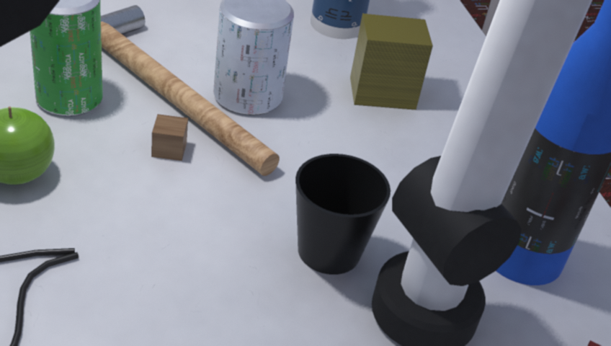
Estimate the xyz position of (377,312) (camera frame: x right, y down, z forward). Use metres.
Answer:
(0.058, 0.112, 0.693)

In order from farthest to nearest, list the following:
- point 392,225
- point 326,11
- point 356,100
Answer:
point 326,11, point 356,100, point 392,225

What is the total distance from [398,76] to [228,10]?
197 mm

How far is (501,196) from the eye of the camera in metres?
0.608

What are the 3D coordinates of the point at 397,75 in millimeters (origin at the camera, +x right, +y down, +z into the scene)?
(98, -104, 912)

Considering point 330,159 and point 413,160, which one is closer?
point 330,159

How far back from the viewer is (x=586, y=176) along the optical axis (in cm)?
67.8

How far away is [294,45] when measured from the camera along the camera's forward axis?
101.2 centimetres

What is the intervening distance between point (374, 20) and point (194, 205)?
0.956 feet

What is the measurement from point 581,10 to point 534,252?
0.275 meters

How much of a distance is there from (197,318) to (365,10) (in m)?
0.493

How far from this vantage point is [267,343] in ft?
2.203

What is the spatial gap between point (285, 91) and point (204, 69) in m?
0.094

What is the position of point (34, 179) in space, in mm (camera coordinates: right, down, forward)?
(-240, 5, 761)

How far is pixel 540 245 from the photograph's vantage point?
2.386 feet

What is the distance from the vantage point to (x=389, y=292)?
2.238ft

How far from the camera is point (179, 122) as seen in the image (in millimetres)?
822

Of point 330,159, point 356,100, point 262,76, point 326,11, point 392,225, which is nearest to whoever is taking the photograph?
point 330,159

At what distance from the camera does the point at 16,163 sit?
28.88 inches

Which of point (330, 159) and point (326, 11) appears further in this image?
point (326, 11)

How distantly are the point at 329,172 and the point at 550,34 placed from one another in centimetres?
26.9

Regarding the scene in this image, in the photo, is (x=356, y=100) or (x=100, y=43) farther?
(x=356, y=100)

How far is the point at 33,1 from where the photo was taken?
0.736 ft
